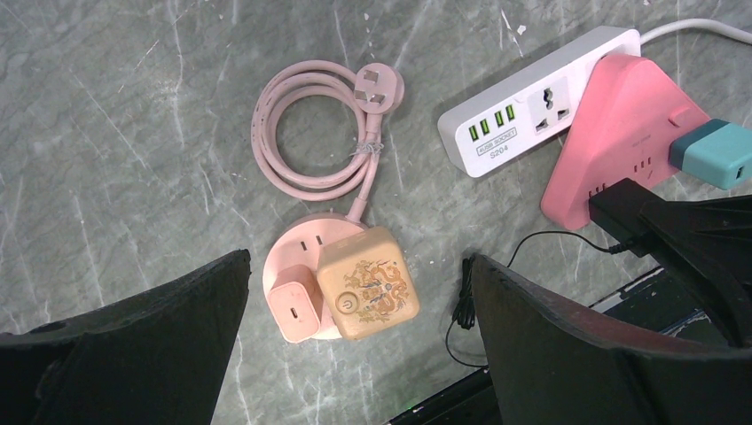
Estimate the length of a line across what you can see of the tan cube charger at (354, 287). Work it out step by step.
True span: about 5.6 cm
Endpoints: (325, 299), (406, 267)
Span in the image = sqrt((406 - 325)^2 + (299 - 267)^2) = 87 px
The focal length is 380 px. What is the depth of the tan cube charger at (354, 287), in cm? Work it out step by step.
Depth = focal length * true span / span in the image = 380 * 5.6 / 87 = 24.5 cm
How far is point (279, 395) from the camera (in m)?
0.35
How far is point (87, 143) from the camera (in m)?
0.30
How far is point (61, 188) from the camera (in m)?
0.30
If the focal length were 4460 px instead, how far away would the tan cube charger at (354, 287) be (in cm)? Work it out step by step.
Depth = focal length * true span / span in the image = 4460 * 5.6 / 87 = 287.1 cm
